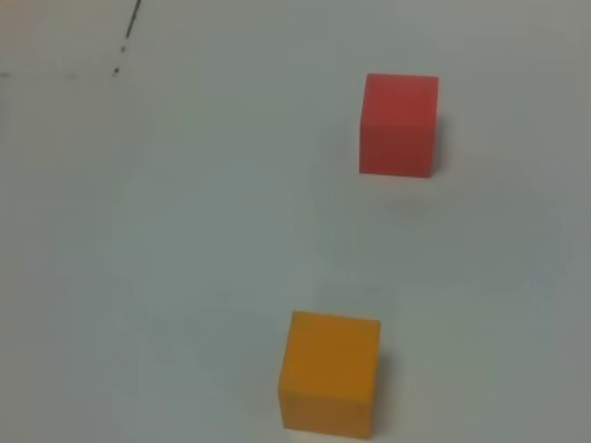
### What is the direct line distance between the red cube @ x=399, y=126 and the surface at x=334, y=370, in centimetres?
15.2 centimetres.

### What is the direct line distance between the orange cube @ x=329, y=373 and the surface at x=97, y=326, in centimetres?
12.6 centimetres.

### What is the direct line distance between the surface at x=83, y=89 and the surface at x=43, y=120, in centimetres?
3.4 centimetres.

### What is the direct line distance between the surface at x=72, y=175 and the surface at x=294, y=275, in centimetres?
14.3 centimetres.

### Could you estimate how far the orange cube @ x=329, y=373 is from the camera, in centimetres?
35.4 centimetres.

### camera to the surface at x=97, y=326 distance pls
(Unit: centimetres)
41.1 centimetres.

